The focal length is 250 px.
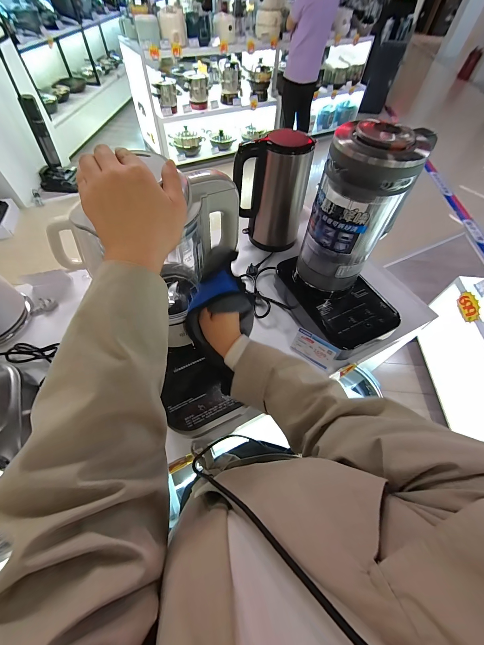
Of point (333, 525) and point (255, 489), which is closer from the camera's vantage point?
point (333, 525)

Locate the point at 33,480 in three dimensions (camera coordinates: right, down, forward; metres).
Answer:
(-0.153, 0.117, 0.184)

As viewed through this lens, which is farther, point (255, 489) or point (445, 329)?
point (445, 329)

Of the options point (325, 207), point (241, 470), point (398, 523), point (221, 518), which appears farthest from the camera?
point (325, 207)

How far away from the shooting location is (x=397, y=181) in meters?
0.402

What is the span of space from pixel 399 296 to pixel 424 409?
3.781ft

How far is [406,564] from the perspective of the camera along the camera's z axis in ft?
0.484

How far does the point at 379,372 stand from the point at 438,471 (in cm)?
173.5

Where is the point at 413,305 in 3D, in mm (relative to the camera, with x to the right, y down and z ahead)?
(471, -46, 685)

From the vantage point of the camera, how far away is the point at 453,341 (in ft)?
4.401

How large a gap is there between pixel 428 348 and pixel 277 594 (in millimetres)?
1707

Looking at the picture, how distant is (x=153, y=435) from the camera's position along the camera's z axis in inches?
10.14

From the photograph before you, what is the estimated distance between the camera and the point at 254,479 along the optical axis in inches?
11.11

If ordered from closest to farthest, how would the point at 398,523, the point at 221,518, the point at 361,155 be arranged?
the point at 398,523 → the point at 221,518 → the point at 361,155

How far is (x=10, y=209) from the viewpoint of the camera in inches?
80.46

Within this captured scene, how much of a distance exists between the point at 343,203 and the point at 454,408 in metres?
1.384

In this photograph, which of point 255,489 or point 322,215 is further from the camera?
point 322,215

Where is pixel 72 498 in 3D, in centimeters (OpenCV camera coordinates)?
(-13.6, 14.1, 20.0)

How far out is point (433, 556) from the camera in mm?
144

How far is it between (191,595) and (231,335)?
29.7 cm

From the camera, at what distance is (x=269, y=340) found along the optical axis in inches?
24.33

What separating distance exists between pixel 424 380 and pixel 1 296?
1.909 meters

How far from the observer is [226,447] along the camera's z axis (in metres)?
0.774
